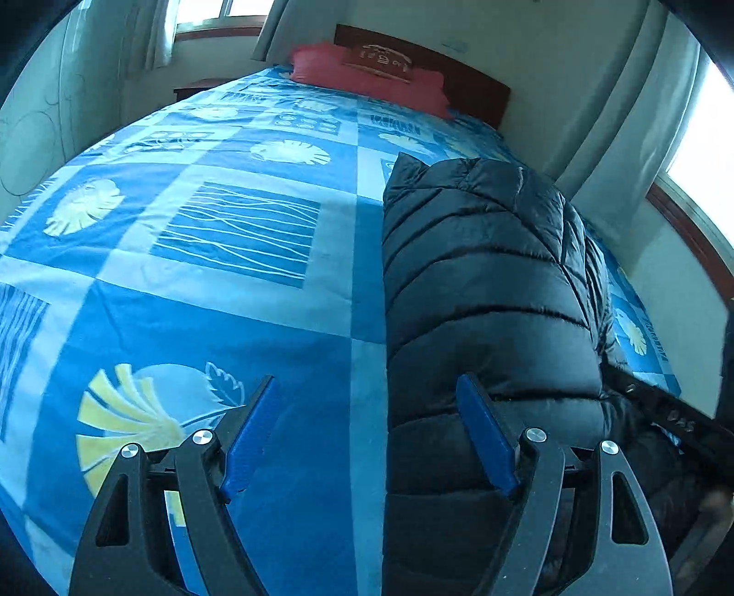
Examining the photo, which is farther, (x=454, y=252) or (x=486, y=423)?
(x=454, y=252)

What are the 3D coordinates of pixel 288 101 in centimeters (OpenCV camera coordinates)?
(-24.3, -61.4, 65.0)

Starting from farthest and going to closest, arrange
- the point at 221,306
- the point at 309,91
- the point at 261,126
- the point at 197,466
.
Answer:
the point at 309,91, the point at 261,126, the point at 221,306, the point at 197,466

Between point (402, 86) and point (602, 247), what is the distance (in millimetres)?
1102

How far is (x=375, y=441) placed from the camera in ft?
0.573

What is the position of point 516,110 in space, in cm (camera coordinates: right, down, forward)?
(89.1, -119.1, 122.4)

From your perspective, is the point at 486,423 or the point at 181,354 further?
the point at 181,354

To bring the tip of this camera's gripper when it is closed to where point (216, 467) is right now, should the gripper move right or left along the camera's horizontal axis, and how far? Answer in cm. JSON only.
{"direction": "left", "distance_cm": 4.2}

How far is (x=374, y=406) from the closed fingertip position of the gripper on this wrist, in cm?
7.1

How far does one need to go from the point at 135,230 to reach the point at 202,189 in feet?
0.338

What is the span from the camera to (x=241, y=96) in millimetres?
611

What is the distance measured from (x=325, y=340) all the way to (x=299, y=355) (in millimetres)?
25

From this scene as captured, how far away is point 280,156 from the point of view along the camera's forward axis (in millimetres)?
380

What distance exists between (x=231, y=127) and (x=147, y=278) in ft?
1.365

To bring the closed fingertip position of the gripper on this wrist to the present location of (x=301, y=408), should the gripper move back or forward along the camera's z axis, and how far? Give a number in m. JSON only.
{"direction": "forward", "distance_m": 0.044}

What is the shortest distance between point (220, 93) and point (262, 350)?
0.918 metres

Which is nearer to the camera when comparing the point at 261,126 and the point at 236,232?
the point at 236,232

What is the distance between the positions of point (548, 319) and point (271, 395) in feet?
0.451

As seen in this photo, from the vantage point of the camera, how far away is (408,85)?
103.4 cm

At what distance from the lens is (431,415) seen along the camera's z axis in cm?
12.0

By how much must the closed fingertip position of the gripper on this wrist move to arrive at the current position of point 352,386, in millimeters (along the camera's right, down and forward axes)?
(-13, 24, 66)

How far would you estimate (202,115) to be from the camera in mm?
450

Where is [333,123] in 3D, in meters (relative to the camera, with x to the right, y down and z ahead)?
(-0.087, -0.439, 0.569)

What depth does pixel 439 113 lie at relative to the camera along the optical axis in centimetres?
110.2

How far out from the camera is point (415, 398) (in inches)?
5.25

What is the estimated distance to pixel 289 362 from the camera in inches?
7.58

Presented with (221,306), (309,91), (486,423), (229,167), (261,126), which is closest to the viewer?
(486,423)
